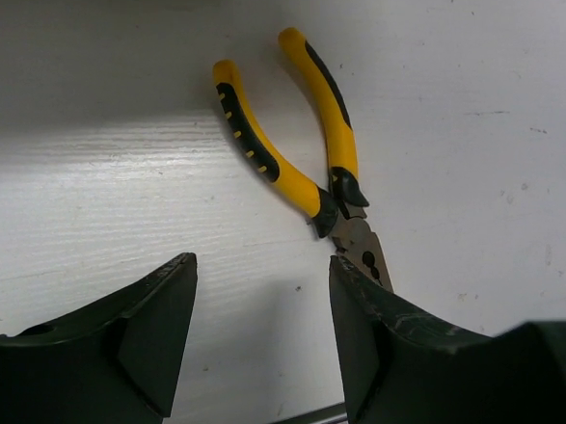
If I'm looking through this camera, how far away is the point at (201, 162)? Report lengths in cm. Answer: I'd say 18.0 centimetres.
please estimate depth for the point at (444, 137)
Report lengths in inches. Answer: Looks like 9.1 inches.
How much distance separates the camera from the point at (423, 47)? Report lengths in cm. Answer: It's 22.6 centimetres away.
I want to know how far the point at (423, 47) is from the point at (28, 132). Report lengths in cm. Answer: It's about 21.2 centimetres.
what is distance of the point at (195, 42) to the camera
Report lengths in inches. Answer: It's 7.0 inches away.
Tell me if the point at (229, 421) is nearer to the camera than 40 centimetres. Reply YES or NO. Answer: YES
